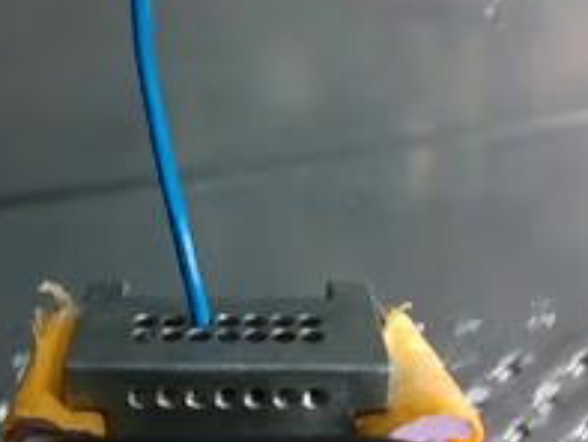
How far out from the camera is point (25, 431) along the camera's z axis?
4.53 inches

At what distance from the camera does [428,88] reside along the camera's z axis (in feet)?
0.826

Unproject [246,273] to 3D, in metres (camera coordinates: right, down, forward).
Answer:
(-0.014, 0.016, 0.270)

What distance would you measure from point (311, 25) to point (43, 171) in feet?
0.303

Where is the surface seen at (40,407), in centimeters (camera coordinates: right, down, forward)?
(-3.3, 2.4, 11.5)

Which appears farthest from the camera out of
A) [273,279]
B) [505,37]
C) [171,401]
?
[273,279]

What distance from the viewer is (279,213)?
0.868ft

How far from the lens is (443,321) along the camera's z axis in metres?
0.266

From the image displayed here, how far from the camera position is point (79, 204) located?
271mm

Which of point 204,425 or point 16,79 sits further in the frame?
point 16,79

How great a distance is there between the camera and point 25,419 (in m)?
0.115

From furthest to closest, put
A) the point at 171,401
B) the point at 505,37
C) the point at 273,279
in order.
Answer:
1. the point at 273,279
2. the point at 505,37
3. the point at 171,401

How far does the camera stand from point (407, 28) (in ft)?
0.817

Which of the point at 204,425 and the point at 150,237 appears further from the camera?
the point at 150,237

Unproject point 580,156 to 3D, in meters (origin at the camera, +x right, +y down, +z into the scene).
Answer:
(0.077, -0.017, 0.252)

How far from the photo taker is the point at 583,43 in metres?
0.245

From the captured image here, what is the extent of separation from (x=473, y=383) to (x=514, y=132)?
0.074 m

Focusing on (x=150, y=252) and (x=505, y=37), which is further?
(x=150, y=252)

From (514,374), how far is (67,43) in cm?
16.2

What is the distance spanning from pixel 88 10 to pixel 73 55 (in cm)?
1.4

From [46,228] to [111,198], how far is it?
0.079ft

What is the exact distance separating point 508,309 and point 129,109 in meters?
0.124

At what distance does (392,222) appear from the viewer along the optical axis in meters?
0.261
